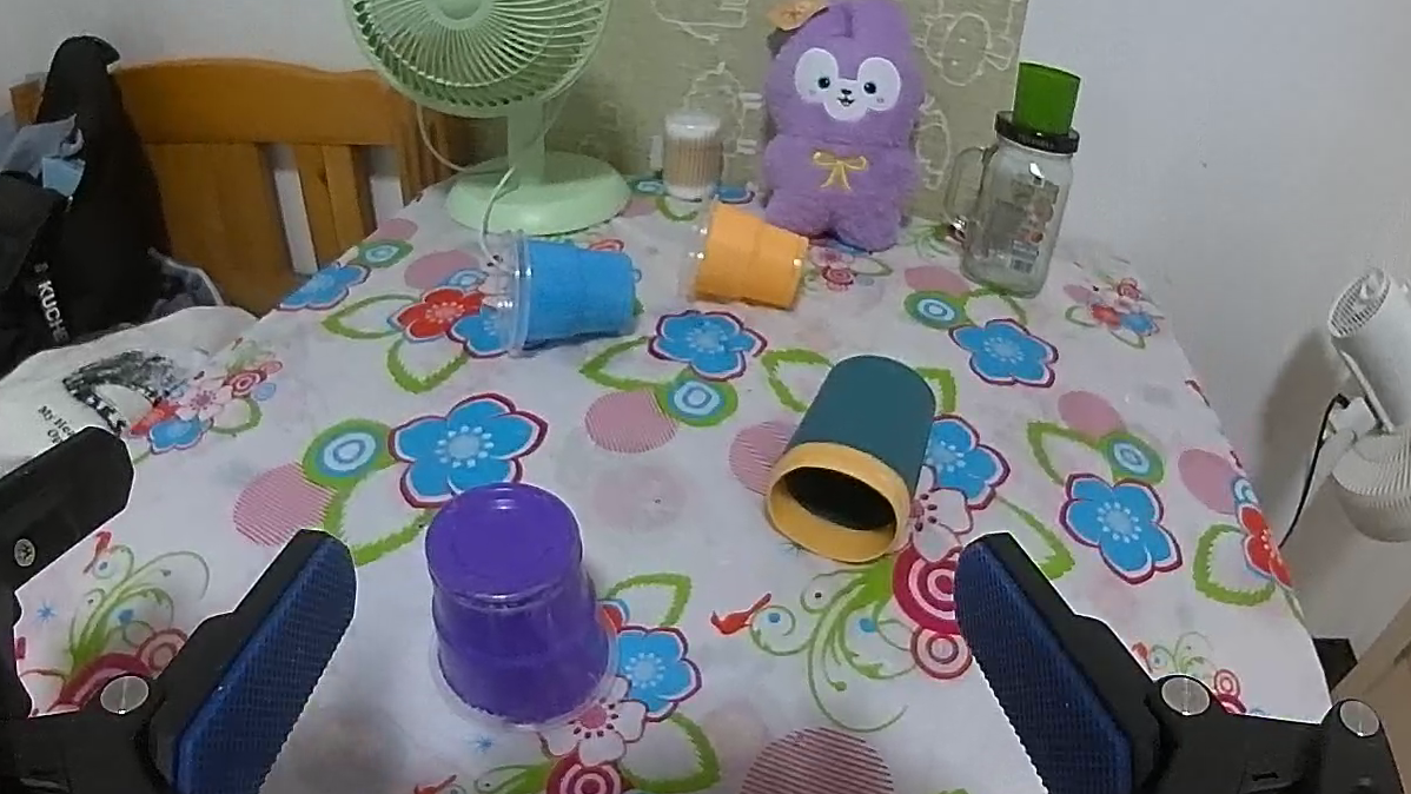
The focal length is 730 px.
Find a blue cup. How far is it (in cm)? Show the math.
Location: (556, 293)
Edge pixels: (554, 342), (570, 244)
Size in the image = sqrt((570 - 554)**2 + (342 - 244)**2) = 99 px
Physical size ~ 6.2 cm
Distance = focal length * physical size / size in the image = 730 * 6.2 / 99 = 45.7 cm
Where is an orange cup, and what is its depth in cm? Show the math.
Location: (740, 256)
Edge pixels: (690, 247), (802, 275)
Size in the image = sqrt((802 - 690)**2 + (275 - 247)**2) = 115 px
Physical size ~ 8.0 cm
Distance = focal length * physical size / size in the image = 730 * 8.0 / 115 = 50.8 cm
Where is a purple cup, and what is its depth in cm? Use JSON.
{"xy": [524, 644], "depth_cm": 22.4}
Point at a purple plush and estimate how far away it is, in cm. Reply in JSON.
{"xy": [845, 86], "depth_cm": 57.1}
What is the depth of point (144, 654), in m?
0.247
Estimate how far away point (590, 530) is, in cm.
33.9
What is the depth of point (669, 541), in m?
0.335
